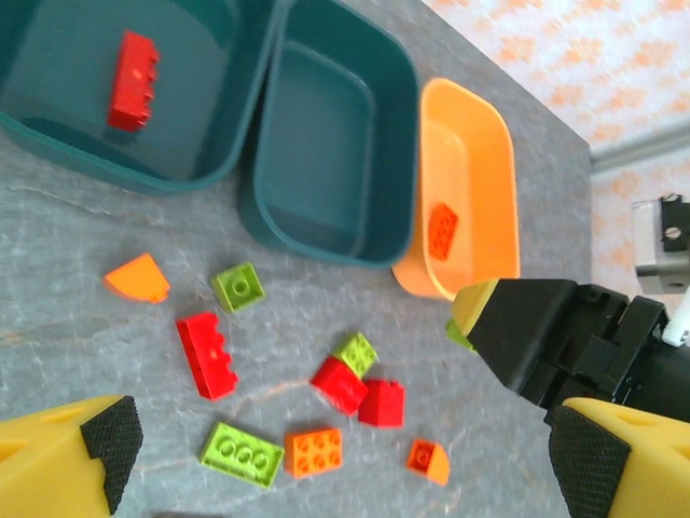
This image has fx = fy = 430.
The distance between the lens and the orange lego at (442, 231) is 0.505 m.
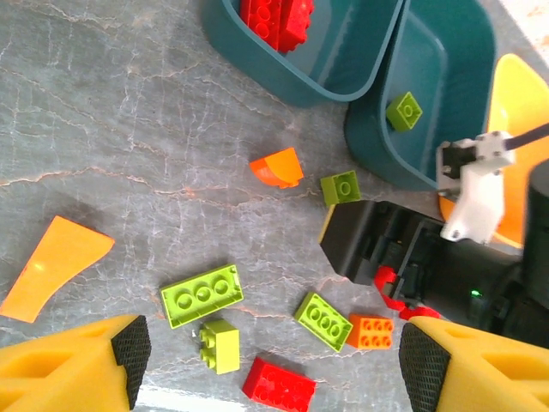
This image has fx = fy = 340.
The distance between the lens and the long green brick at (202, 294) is 0.278 m.
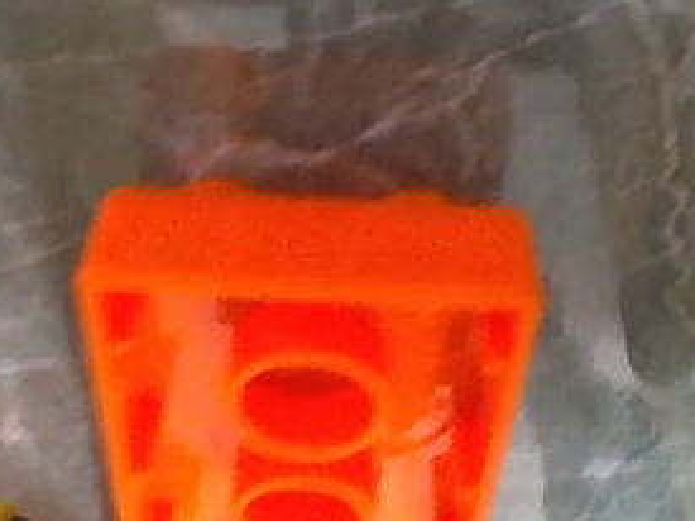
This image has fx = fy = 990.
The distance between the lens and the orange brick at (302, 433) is 0.082 m.
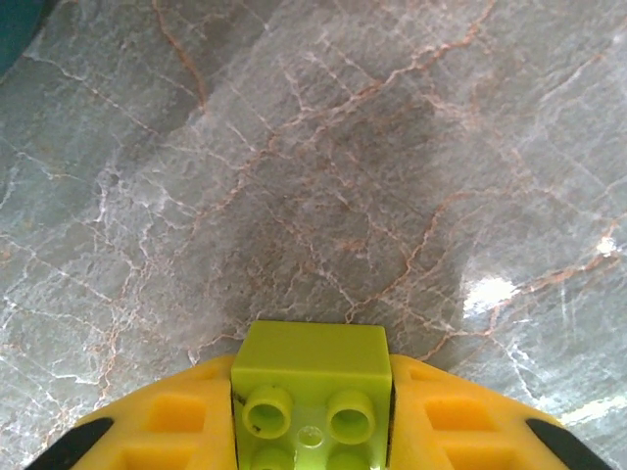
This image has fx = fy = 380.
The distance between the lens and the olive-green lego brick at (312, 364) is 0.077 m.
